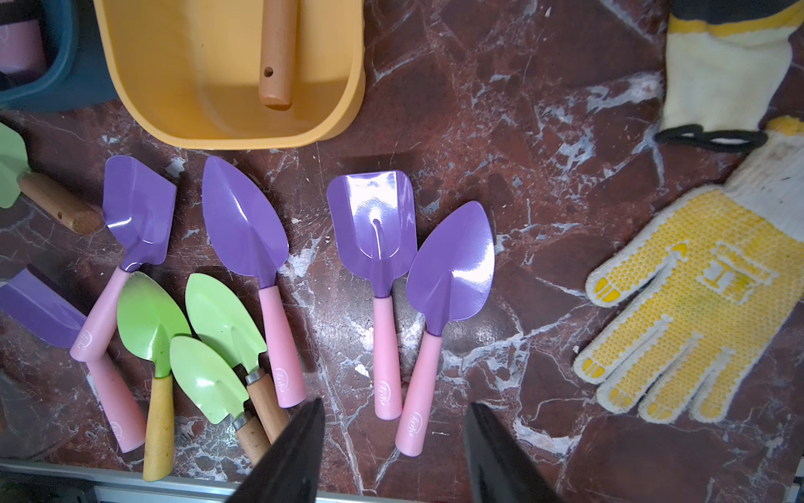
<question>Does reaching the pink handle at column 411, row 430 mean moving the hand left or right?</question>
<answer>Right.</answer>
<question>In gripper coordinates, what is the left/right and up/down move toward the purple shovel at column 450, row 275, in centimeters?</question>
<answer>Right: 4.8 cm; down: 3.8 cm.</answer>
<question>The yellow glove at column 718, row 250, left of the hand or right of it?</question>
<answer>Right.</answer>
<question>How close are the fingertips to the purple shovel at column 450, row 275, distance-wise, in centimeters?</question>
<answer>16.1 cm.</answer>
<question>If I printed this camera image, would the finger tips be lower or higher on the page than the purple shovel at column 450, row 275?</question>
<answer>Lower.</answer>
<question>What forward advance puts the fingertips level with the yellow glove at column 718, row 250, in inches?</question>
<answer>5.2 in.</answer>
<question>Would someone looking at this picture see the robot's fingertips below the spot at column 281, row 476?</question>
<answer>No.</answer>
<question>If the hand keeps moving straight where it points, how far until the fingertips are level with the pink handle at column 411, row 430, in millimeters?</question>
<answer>96 mm.</answer>
